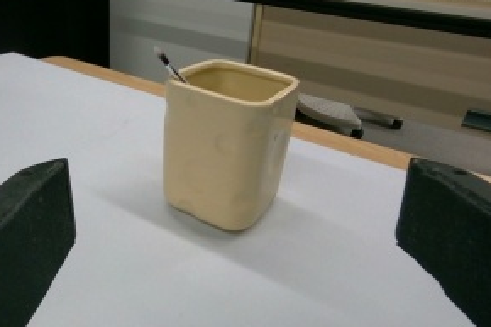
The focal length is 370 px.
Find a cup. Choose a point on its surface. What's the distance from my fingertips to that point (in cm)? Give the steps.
Where the fingertips would meet: pixel (233, 172), depth ≈ 11.2 cm
Cup: pixel (227, 141), depth ≈ 24.0 cm
Ahead = object depth − fingertip depth = 24.0 − 11.2 = 12.8 cm
Right of the fingertips ≈ 0.6 cm
Down from the fingertips ≈ -1.2 cm
Straight-line distance = √(ahead² + right² + down²) = √(12.8² + 0.6² + (-1.2)²) = 12.9 cm
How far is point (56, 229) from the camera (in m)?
0.083
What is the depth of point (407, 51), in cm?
123.3
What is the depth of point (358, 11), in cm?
98.4
